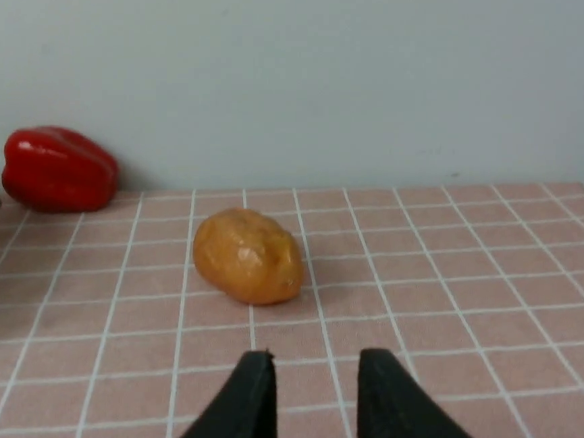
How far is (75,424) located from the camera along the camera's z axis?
1.084 feet

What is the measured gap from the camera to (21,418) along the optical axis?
335 millimetres

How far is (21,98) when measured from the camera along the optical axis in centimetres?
55.3

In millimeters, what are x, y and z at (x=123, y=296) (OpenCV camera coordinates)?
(-119, 55, 433)

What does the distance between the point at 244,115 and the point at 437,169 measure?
0.194m

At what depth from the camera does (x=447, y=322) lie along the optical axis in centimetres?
40.3

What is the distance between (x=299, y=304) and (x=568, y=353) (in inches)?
6.83

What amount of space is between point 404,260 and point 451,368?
121 mm

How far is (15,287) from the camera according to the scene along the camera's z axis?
1.462 ft

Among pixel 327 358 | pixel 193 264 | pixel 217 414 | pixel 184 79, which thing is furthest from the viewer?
pixel 184 79

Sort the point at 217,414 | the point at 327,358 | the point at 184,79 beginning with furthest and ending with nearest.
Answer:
the point at 184,79 → the point at 327,358 → the point at 217,414

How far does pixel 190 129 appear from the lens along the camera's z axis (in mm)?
573

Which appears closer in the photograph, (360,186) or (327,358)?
(327,358)

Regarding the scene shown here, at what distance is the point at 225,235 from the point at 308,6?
0.234 metres

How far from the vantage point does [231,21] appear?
52.8cm

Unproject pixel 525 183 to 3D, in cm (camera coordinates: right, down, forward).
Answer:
(22.3, -3.3, 58.6)

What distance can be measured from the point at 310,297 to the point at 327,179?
0.651 ft

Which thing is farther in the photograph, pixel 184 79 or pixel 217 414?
pixel 184 79

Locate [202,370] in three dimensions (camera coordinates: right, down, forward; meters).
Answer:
(-0.054, 0.091, 0.366)

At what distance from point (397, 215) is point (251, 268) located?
7.52 inches

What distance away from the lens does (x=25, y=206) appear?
1.778 ft

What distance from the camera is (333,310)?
41.5cm

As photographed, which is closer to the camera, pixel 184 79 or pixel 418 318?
pixel 418 318
